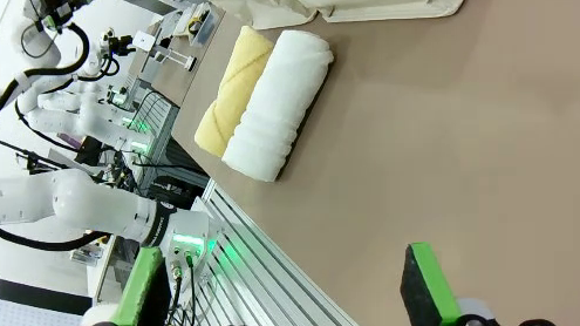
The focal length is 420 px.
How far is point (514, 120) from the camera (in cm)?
31.6
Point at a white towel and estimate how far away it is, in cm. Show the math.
Position in the image: (282, 106)
Edges: (243, 174), (313, 34)
Apparent size = sqrt((313 - 243)**2 + (174 - 34)**2) = 157 px
Real size ~ 20.8 cm
Depth = focal length * real size / apparent size = 420 * 20.8 / 157 = 55.6 cm
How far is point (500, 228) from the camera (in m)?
0.295
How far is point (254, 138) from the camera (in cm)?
55.9
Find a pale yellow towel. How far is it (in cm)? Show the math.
Position in the image: (230, 89)
Edges: (207, 152), (259, 34)
Apparent size = sqrt((259 - 207)**2 + (152 - 34)**2) = 129 px
Real size ~ 21.8 cm
Depth = focal length * real size / apparent size = 420 * 21.8 / 129 = 71.0 cm
